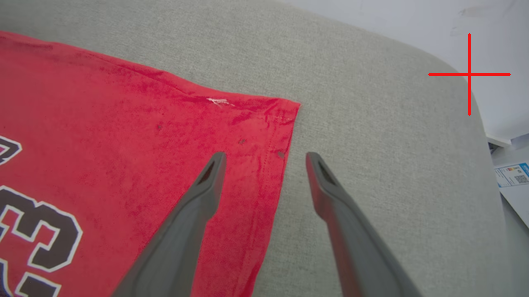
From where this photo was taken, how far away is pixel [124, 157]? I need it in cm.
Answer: 16.7 centimetres
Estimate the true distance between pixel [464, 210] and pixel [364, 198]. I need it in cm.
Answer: 12.4 centimetres
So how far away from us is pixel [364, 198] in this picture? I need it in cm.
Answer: 19.4 centimetres
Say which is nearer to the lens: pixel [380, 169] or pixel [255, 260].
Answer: Pixel [255, 260]
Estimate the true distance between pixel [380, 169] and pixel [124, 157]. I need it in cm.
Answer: 24.3 centimetres
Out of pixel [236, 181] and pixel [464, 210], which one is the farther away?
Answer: Pixel [464, 210]
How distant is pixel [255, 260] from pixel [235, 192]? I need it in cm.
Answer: 5.6 centimetres
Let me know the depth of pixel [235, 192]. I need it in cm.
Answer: 17.3 centimetres
